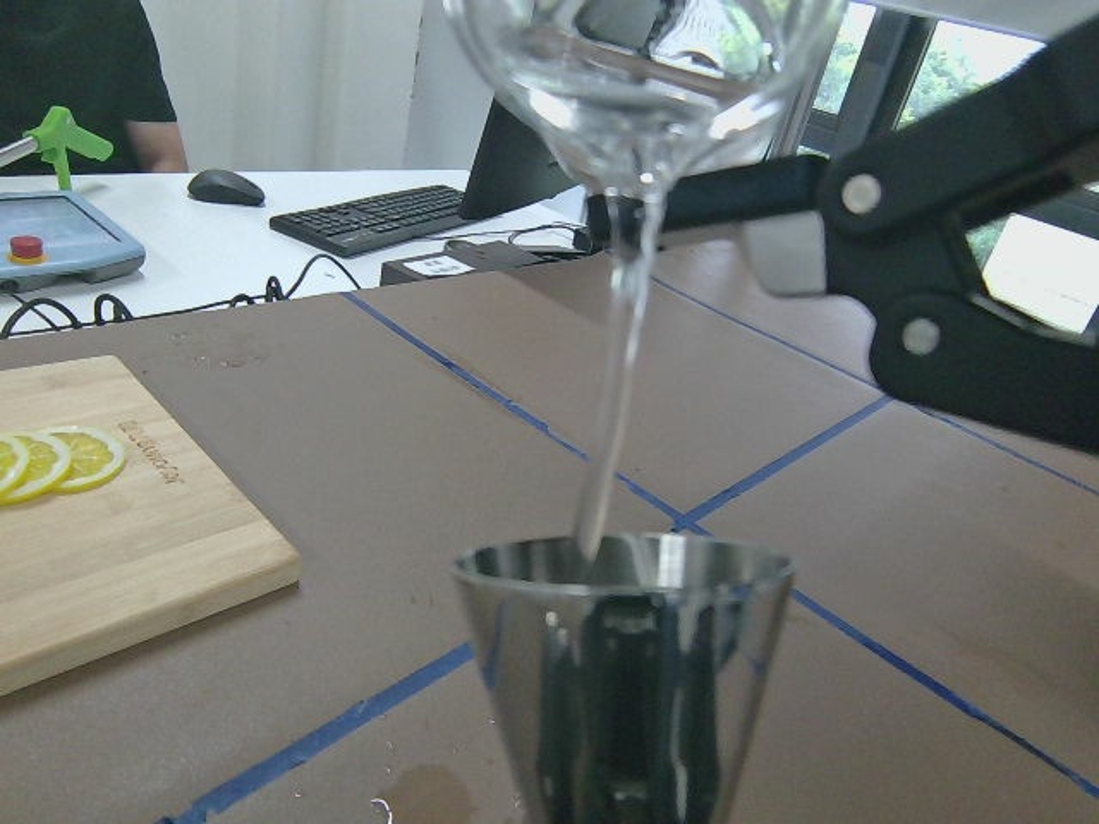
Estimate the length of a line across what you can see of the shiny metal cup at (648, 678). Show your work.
Physical size ~ 3.7 cm
Opposite edges: (485, 678), (765, 678)
Size in pixels = 765 - 485 = 280 px
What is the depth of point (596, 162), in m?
0.108
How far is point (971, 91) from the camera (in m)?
0.095
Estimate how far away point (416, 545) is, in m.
0.457
